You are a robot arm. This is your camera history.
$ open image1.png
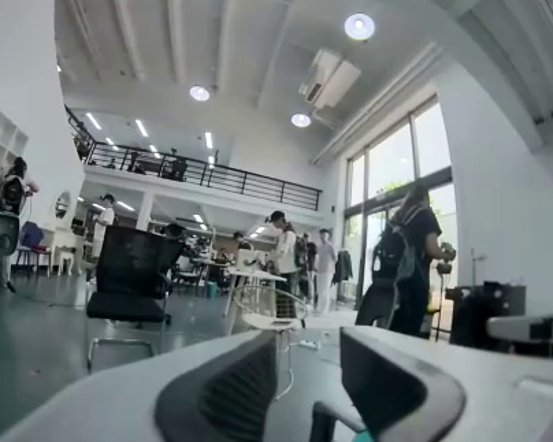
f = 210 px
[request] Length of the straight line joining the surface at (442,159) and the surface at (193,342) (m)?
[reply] 4.38
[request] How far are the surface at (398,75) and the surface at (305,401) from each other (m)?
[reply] 4.92
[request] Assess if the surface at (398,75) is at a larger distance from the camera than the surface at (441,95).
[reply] yes
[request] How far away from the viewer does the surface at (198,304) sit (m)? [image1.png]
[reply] 3.10
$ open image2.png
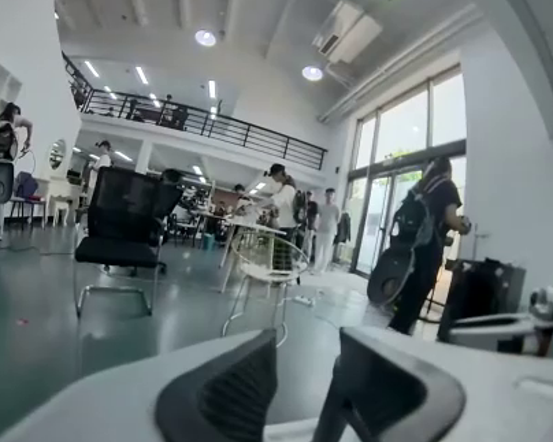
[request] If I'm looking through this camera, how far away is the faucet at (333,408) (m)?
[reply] 0.21
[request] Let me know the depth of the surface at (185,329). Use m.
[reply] 1.21
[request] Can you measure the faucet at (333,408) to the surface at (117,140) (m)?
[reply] 6.87
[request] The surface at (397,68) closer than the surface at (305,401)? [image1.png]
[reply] no
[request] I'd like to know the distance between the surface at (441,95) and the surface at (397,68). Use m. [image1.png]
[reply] 1.37
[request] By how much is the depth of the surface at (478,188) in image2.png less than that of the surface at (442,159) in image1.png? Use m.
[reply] 0.92
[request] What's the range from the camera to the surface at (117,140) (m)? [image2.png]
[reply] 4.83
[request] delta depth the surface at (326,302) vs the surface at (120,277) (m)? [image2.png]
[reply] 0.55
